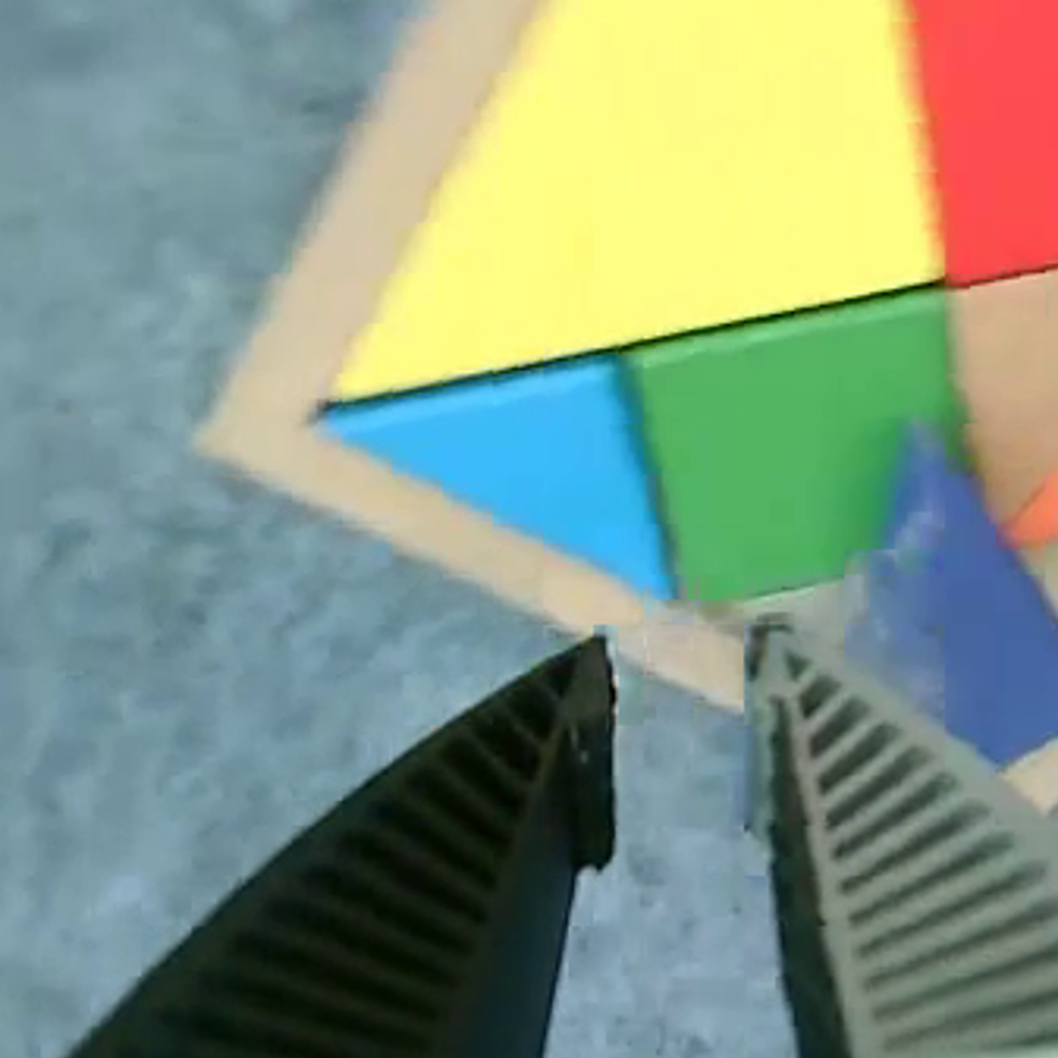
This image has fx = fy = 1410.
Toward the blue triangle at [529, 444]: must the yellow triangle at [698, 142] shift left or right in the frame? left
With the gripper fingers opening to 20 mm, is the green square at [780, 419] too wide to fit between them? yes
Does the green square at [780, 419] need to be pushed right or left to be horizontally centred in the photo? left
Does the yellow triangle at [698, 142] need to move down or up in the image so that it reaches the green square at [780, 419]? down
